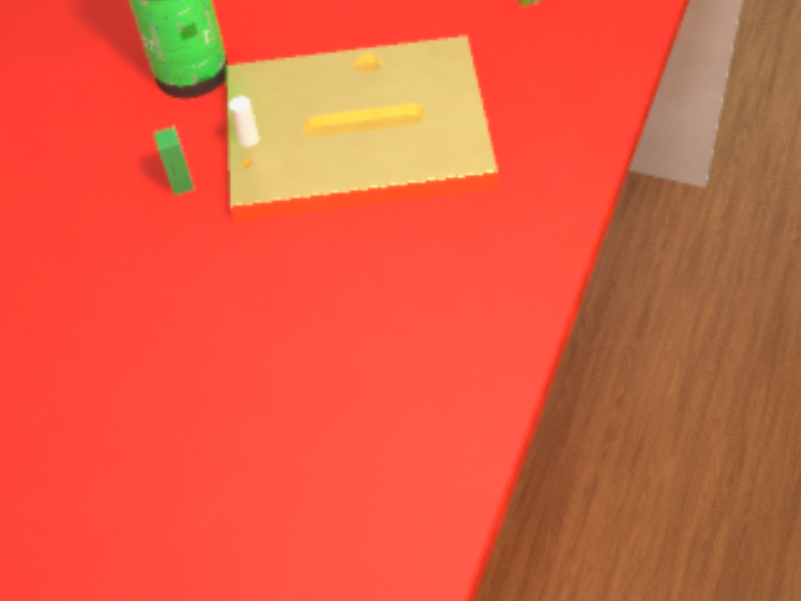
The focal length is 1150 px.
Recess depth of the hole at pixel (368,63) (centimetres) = 1 centimeter
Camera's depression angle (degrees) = 53 degrees
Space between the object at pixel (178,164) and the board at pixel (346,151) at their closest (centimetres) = 3 centimeters
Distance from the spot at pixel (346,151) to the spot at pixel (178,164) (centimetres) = 13 centimeters
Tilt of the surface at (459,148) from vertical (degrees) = 90 degrees
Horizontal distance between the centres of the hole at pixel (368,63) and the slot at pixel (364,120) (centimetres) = 7 centimeters
